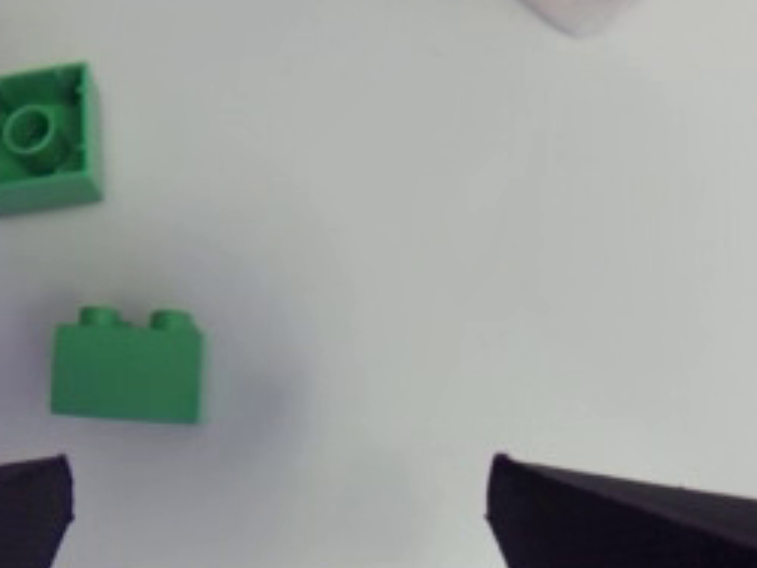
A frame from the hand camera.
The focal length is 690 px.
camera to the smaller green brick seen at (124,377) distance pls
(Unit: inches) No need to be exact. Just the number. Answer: 5
